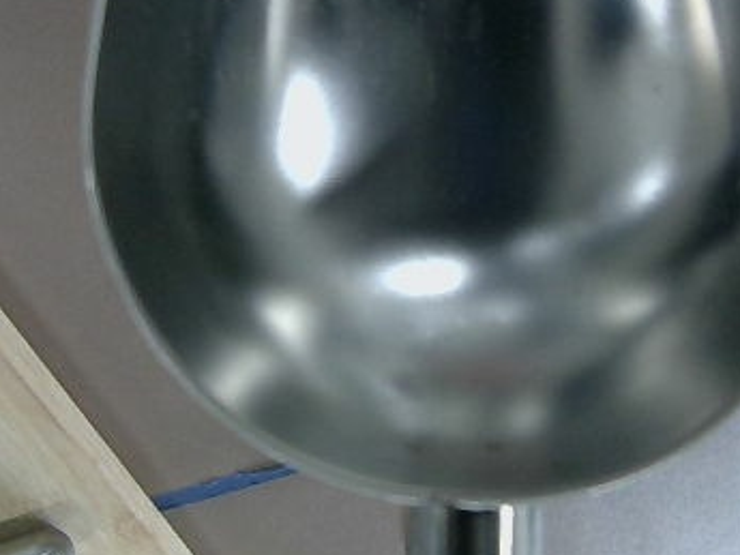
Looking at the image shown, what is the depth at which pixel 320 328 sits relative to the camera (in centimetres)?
16.8

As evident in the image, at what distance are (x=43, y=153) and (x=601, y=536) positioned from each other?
1.028 ft

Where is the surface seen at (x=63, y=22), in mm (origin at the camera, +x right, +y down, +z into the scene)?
(-101, -84, 324)

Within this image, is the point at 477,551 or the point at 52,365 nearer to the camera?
the point at 477,551

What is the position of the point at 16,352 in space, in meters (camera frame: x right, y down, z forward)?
(-0.135, 0.029, 0.382)

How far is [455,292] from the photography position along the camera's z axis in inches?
6.62

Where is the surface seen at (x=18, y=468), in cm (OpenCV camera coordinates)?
(-14.2, 7.7, 40.8)

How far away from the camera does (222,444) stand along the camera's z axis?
43.1 centimetres

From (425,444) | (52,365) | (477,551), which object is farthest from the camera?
(52,365)

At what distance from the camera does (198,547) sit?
464 mm

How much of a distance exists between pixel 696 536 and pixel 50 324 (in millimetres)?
320

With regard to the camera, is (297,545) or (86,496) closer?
(86,496)

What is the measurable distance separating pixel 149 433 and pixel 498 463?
30.7 cm

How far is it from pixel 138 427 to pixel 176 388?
0.027 metres

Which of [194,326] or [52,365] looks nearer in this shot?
[194,326]

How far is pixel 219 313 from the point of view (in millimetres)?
165

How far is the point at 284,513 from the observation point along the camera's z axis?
0.457 meters

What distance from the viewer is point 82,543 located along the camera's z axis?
1.423 feet

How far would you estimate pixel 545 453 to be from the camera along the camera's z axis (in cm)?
15.0

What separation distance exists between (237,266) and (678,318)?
0.077m

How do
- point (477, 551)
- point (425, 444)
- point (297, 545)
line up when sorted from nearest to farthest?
point (477, 551), point (425, 444), point (297, 545)

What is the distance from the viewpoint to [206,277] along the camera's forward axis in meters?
0.168

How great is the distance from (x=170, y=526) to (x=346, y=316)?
31.5cm
